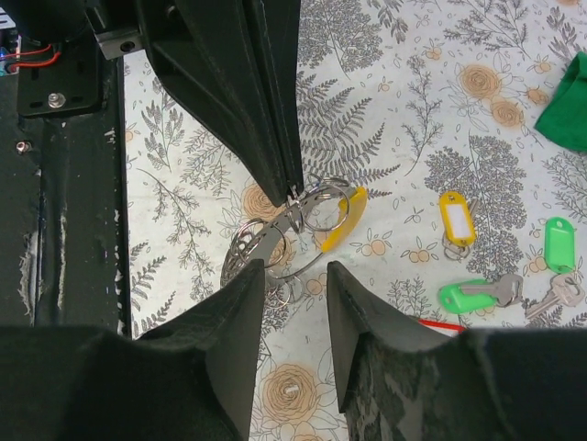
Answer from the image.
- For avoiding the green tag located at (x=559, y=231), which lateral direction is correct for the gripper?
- left
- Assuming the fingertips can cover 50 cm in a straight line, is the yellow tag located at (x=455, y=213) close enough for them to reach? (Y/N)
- Y
